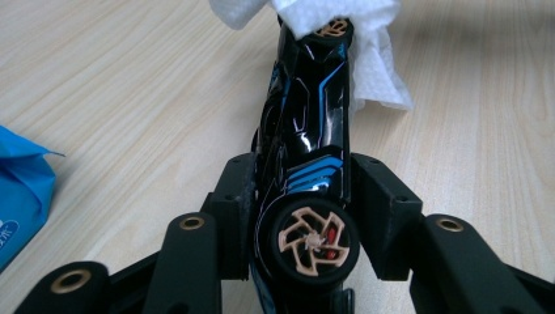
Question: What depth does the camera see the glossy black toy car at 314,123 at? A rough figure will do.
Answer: Approximately 88 millimeters

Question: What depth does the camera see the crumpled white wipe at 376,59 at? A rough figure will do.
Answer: Approximately 132 millimeters

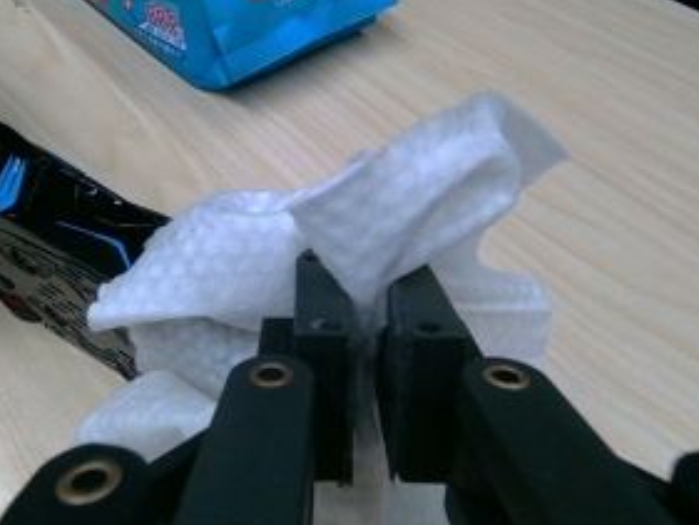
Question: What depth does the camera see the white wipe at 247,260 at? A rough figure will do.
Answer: Approximately 102 millimeters

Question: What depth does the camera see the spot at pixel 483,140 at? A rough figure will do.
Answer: Approximately 94 millimeters

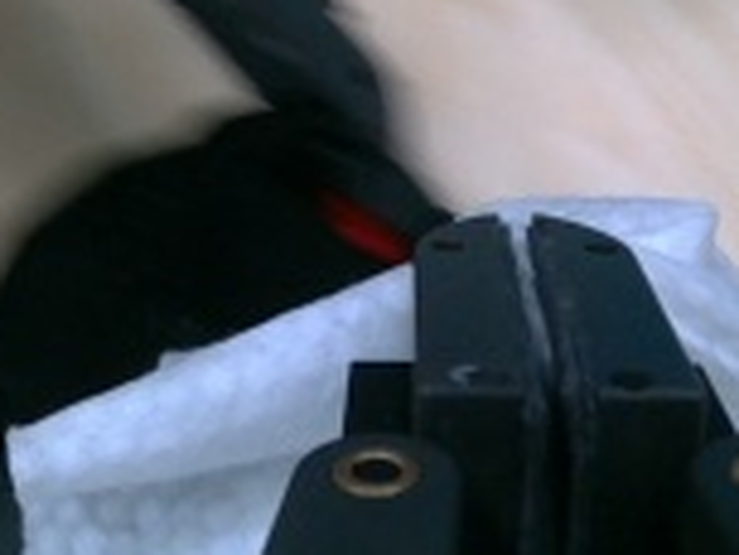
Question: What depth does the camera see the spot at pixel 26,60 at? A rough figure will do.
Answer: Approximately 184 millimeters

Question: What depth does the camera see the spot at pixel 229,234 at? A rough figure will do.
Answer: Approximately 123 millimeters

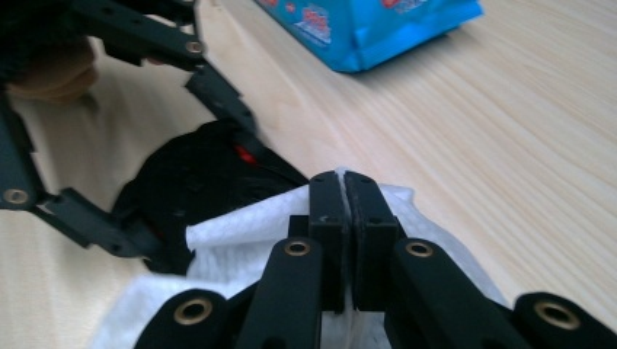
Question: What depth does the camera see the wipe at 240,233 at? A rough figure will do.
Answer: Approximately 94 millimeters

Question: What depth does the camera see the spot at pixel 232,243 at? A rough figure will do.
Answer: Approximately 96 millimeters

